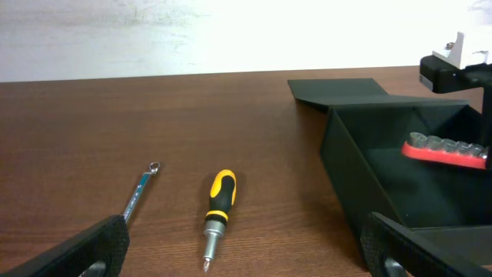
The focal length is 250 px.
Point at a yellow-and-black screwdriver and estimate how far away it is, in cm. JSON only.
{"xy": [223, 191], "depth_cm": 28.8}
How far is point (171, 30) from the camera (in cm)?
52.6
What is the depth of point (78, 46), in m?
0.523
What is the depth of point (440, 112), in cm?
34.0
